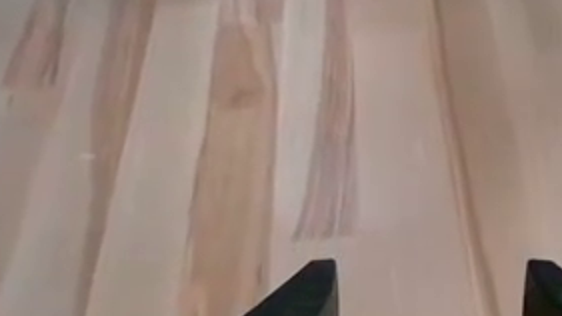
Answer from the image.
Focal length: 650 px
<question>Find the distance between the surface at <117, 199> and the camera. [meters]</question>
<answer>0.360</answer>
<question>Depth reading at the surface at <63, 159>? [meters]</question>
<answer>0.388</answer>
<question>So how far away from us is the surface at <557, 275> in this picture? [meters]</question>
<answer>0.095</answer>
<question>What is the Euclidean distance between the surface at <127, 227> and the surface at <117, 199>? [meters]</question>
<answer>0.020</answer>
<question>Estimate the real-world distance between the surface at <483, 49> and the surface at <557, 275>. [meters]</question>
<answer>0.306</answer>
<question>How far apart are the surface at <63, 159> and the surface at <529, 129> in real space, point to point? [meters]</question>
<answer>0.257</answer>
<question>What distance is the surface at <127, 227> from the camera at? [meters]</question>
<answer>0.347</answer>
